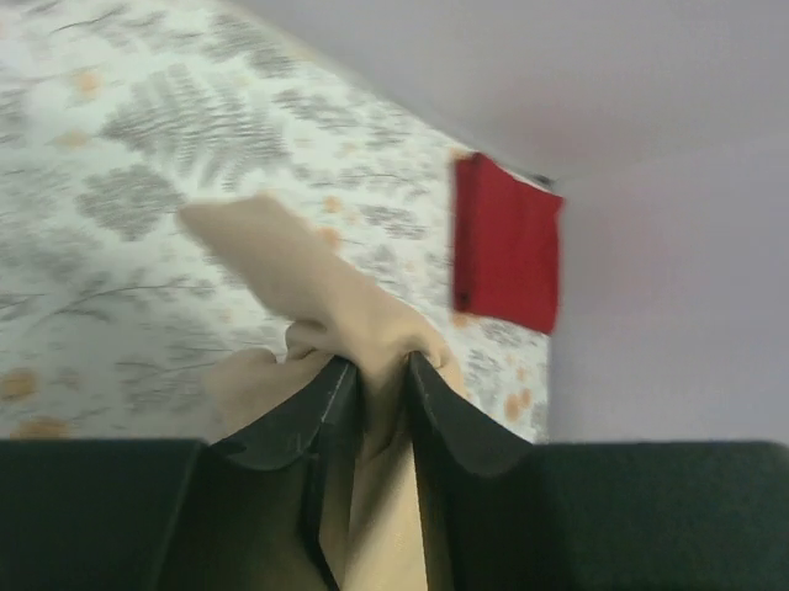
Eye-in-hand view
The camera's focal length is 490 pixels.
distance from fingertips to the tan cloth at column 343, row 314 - 27 mm
